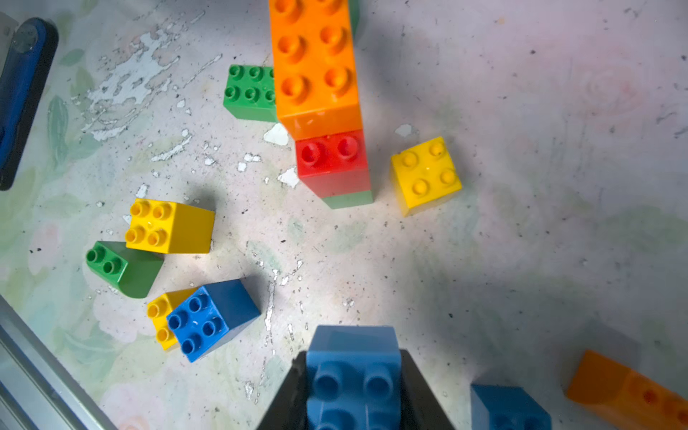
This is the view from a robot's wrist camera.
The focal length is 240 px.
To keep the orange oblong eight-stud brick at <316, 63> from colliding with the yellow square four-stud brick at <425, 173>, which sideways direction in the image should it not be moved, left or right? right
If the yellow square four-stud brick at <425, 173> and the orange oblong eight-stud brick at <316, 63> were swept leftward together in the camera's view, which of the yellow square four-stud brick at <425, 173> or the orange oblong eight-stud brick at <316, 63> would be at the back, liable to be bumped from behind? the yellow square four-stud brick
